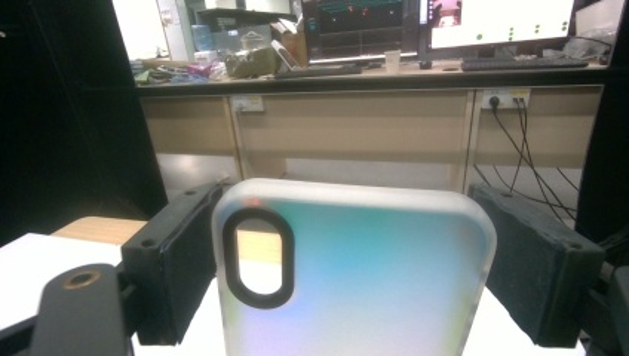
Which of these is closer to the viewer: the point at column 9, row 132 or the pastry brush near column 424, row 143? No pastry brush in this image
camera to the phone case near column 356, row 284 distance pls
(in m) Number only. 0.09
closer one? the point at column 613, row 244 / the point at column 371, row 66 point at column 613, row 244
